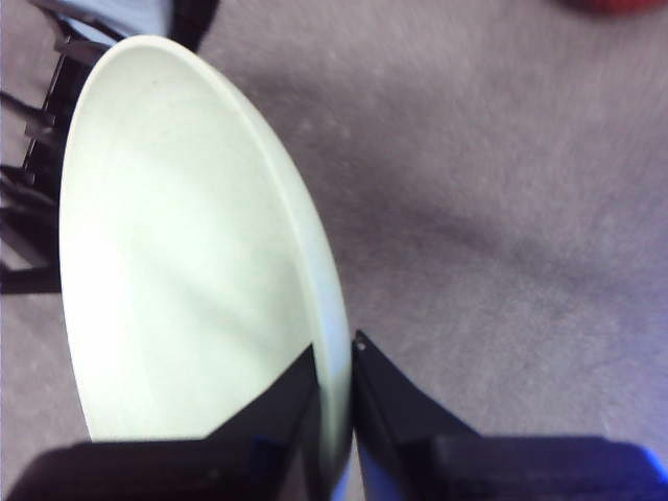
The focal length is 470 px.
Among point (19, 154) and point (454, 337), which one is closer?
point (454, 337)

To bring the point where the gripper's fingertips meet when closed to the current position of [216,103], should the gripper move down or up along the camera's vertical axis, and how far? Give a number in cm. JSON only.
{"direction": "up", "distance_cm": 7.3}

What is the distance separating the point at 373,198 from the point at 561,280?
10.5cm

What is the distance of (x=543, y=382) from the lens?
22.4 centimetres

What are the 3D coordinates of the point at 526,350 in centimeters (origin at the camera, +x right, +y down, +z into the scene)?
(8.9, 4.7, 22.8)

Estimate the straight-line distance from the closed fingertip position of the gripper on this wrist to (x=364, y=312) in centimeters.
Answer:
13.4

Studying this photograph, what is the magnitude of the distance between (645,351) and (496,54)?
157 mm

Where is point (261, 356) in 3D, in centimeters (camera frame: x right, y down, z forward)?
(-2.9, 3.8, 17.3)

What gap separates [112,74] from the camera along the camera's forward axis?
0.17 m

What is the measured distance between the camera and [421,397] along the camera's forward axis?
0.304 ft

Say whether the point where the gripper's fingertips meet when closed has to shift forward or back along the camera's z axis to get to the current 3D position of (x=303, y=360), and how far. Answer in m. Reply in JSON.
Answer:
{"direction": "back", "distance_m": 0.024}

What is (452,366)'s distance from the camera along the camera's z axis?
24.2 centimetres

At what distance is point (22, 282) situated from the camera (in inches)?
12.26

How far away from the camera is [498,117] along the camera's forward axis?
0.783ft

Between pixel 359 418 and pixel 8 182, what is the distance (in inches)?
14.82

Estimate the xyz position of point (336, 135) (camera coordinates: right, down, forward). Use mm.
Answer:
(-3, -68, 279)

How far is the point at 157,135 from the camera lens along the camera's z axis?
18.4 cm

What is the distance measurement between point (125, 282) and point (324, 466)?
0.16 m

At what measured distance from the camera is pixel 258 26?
30.9 cm

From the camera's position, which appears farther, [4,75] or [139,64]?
[4,75]

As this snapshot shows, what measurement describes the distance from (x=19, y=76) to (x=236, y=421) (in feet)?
1.52

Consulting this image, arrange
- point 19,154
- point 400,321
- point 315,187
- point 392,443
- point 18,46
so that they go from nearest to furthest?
point 392,443 < point 400,321 < point 315,187 < point 19,154 < point 18,46

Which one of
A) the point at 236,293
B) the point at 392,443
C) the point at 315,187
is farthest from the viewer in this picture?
the point at 315,187

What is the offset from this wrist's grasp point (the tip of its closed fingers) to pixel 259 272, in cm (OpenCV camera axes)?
(-2.9, -1.9, 3.6)

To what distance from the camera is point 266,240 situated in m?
0.16

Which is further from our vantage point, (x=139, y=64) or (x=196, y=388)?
(x=196, y=388)

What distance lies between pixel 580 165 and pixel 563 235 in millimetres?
33
